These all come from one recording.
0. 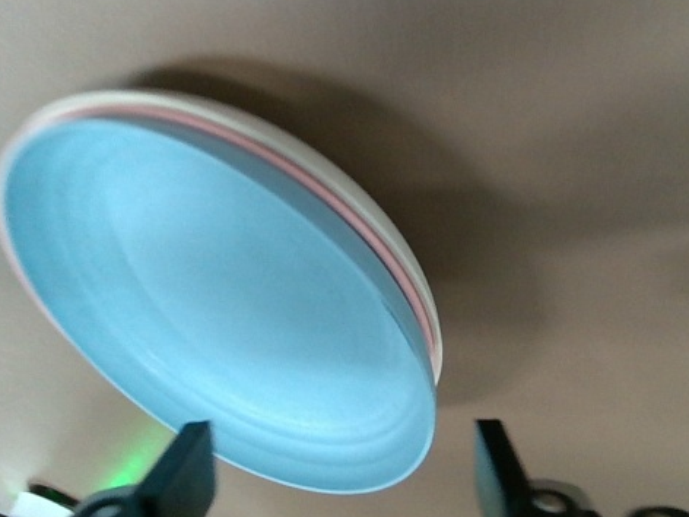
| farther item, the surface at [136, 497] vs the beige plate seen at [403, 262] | beige plate seen at [403, 262] |
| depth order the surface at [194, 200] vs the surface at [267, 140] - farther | surface at [194, 200] |
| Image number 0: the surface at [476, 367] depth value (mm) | 258 |
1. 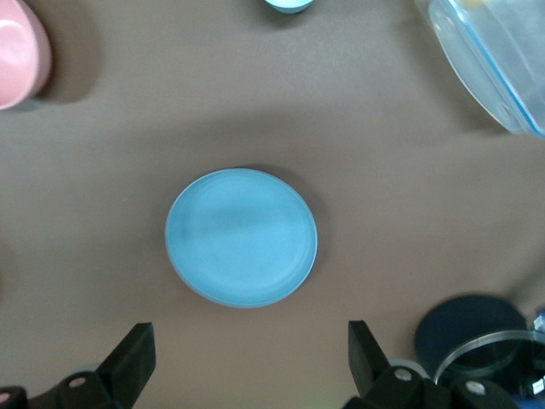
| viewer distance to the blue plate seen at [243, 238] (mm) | 451 |
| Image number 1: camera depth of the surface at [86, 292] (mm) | 502 |
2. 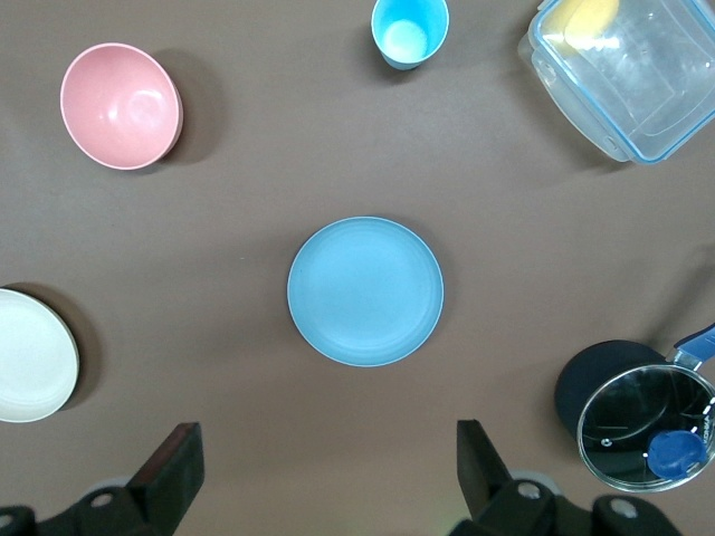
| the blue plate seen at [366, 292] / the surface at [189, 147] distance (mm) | 291 |
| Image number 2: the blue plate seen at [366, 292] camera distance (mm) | 572 |
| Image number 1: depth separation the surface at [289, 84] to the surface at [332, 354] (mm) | 131 |
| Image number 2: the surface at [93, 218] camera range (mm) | 569 |
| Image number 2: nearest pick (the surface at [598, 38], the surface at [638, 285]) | surface at [598, 38] |
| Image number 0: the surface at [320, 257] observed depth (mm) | 212 |
